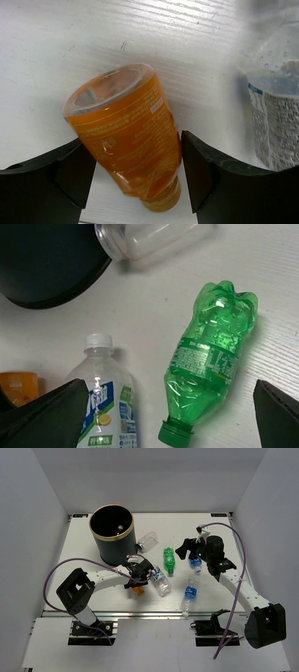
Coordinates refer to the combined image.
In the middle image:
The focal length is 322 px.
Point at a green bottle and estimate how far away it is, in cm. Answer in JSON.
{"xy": [210, 352], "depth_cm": 28.4}
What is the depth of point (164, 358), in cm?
36.0
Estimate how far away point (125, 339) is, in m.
0.38
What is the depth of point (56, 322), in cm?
42.9
